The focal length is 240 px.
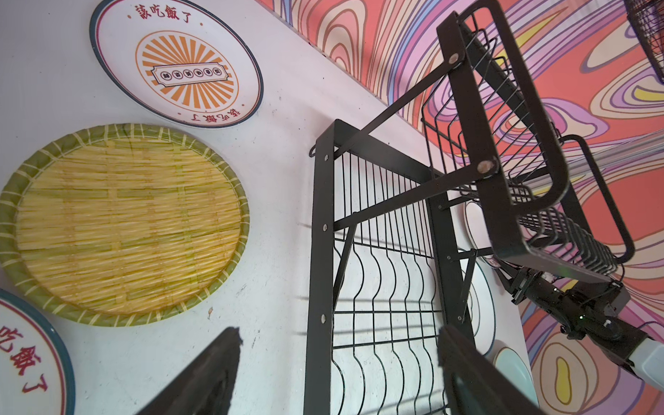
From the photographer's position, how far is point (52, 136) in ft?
0.737

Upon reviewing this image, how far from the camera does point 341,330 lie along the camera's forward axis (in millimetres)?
329

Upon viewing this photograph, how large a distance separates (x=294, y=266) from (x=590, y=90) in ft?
2.423

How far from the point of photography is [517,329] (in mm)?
621

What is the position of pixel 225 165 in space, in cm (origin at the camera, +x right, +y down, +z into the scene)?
(-12.3, -4.6, 28.3)

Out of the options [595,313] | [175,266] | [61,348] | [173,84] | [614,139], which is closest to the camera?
[61,348]

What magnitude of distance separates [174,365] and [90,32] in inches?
12.47

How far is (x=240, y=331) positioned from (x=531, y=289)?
63.2 centimetres

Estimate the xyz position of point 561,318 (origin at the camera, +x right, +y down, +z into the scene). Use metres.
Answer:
(0.490, 0.222, 0.503)

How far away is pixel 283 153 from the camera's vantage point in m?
0.363

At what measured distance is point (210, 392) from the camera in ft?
0.253

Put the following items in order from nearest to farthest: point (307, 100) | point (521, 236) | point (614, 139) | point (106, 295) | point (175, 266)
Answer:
1. point (521, 236)
2. point (106, 295)
3. point (175, 266)
4. point (307, 100)
5. point (614, 139)

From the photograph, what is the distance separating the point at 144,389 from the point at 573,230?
37.6 centimetres

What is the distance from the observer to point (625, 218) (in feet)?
1.932

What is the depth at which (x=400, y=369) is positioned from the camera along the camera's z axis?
36.2cm

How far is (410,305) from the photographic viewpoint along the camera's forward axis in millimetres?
406

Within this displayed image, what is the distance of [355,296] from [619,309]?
547 mm

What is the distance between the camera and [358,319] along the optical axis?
1.142 feet

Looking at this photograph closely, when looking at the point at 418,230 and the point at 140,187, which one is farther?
the point at 418,230

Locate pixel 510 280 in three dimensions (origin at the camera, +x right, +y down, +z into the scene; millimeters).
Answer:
(439, 168, 584)

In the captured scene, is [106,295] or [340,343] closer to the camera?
[106,295]

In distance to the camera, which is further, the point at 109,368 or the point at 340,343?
the point at 340,343

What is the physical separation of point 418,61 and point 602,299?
1.942ft
